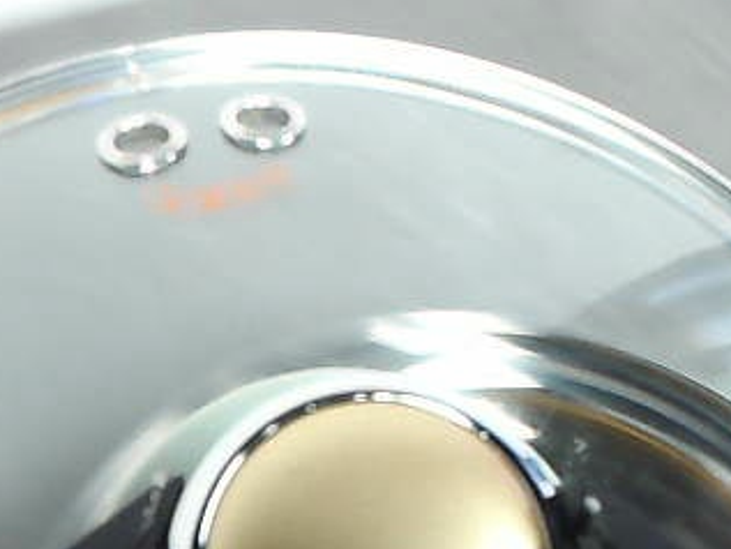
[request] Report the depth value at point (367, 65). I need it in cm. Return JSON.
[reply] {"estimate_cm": 23.1}
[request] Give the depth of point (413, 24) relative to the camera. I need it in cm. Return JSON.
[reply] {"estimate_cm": 71.6}
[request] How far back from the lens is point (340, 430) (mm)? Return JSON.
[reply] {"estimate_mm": 85}
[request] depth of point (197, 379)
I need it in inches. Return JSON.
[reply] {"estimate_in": 7.5}
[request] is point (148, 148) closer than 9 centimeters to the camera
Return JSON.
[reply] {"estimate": false}
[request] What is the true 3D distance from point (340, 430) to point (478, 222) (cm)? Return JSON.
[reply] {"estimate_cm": 14.0}
